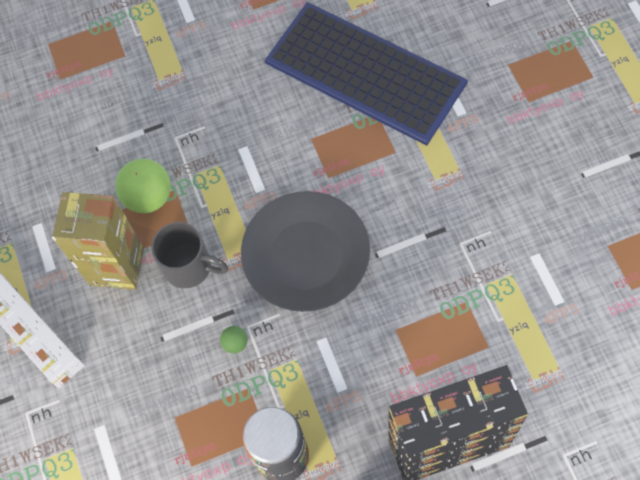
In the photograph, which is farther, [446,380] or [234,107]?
[234,107]

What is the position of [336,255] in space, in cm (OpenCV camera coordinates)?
(2.5, 2.3, 152.0)

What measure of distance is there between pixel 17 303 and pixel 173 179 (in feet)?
0.987

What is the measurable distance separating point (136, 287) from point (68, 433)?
232 mm

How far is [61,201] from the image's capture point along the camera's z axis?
4.504 ft

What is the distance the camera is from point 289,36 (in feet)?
5.433

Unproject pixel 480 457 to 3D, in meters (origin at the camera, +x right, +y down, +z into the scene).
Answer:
(0.219, 0.297, 1.395)

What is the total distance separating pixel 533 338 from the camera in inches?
57.39

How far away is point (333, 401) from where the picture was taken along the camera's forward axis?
56.69 inches

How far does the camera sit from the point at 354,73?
162.6 cm

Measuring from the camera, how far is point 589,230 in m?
1.515

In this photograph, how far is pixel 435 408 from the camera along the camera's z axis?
122.0cm

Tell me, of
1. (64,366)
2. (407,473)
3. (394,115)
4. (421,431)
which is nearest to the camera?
(421,431)

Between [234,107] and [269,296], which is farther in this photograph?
[234,107]

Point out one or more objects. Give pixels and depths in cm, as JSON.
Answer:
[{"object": "plate", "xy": [305, 251], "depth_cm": 152.5}, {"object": "mug", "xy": [180, 252], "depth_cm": 153.6}]

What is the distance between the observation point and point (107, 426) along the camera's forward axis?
4.742 ft

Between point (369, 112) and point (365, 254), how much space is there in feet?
0.796

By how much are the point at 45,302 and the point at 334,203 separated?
456 millimetres
